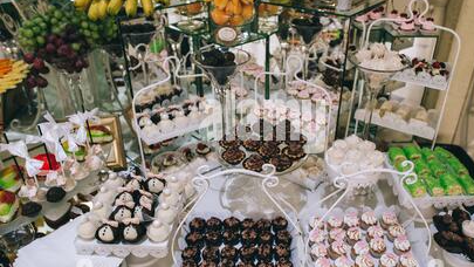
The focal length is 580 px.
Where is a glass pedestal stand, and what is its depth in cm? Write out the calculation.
Location: (221, 80)
Edge pixels: (210, 47), (226, 137)
Span in pixels = sqrt((226 - 210)**2 + (137 - 47)**2) = 91 px
Real span ~ 25.4 cm
Distance = focal length * real span / span in pixels = 580 * 25.4 / 91 = 161.9 cm
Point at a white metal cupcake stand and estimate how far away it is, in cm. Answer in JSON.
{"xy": [411, 80], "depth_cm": 168.5}
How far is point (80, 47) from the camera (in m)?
1.668
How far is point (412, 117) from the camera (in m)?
1.780
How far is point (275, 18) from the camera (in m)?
1.882
